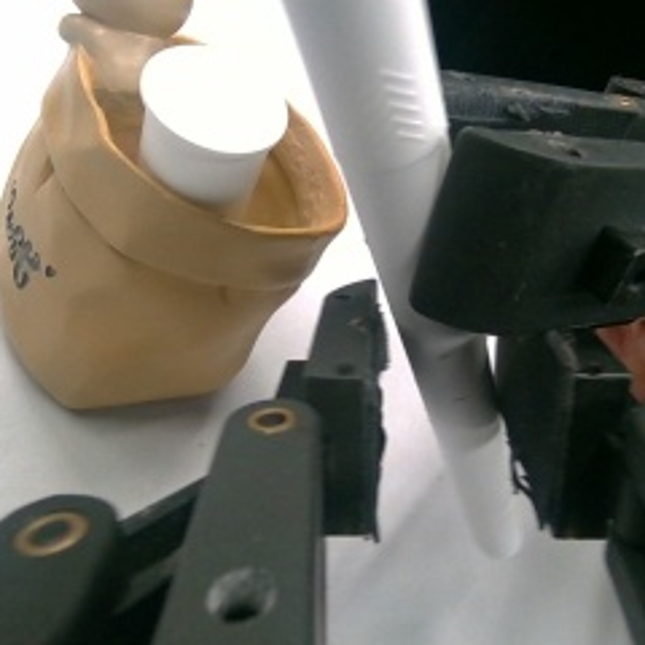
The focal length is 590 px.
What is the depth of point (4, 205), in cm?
15.0
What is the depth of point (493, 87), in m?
0.070
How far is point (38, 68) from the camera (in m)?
0.241
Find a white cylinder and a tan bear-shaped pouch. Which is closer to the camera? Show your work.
White cylinder: at (213, 124), depth ≈ 10.5 cm
Tan bear-shaped pouch: at (146, 280), depth ≈ 12.5 cm
Comparison: 10.5 < 12.5
Closer: white cylinder
